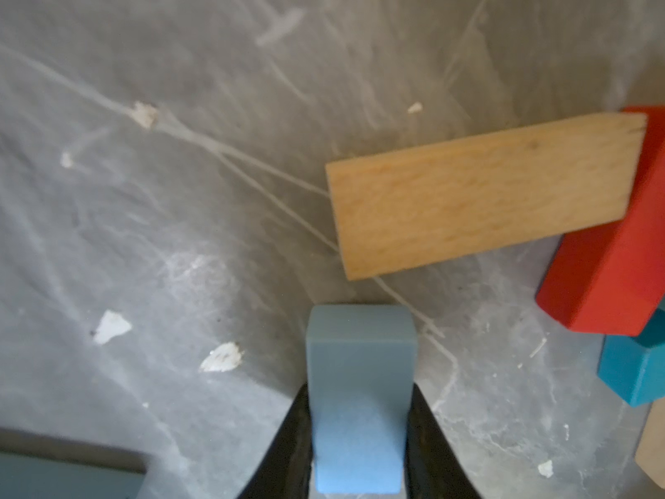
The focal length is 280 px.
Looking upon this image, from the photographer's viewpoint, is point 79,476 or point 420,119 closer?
point 420,119

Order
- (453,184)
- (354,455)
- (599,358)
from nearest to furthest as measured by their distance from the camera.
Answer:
(453,184)
(354,455)
(599,358)

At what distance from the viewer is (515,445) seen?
12.4 cm

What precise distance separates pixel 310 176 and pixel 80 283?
62 mm

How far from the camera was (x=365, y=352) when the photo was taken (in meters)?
0.07

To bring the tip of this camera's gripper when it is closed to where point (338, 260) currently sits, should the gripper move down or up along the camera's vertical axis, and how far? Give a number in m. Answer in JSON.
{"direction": "up", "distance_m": 0.046}

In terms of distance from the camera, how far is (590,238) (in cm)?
7.5

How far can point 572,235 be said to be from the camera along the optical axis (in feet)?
0.26

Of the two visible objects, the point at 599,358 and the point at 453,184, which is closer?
the point at 453,184

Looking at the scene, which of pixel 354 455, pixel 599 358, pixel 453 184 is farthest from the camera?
pixel 599 358

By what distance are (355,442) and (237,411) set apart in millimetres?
41

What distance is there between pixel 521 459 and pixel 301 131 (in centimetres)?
16.8

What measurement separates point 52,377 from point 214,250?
0.06 metres

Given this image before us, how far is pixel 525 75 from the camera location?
0.213ft

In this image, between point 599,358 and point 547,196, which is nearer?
point 547,196

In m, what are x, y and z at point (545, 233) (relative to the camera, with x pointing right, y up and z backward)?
(0.054, 0.004, -0.066)

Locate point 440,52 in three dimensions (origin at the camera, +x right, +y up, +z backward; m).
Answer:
(0.025, 0.043, -0.062)

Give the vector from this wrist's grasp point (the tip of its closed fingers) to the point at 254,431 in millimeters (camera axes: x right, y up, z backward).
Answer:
(-34, -11, -5)

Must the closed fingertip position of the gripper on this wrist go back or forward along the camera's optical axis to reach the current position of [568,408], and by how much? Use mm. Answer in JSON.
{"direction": "forward", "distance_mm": 23}

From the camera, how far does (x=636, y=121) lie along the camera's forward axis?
5.8 cm

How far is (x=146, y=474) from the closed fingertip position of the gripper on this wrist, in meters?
0.08

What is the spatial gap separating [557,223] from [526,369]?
68 millimetres

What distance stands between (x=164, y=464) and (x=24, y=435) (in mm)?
40

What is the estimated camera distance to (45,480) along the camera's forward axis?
3.58 inches

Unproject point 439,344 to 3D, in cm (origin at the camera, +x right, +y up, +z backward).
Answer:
(3.8, -3.1, -9.5)

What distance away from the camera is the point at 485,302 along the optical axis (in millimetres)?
91

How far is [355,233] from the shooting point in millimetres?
62
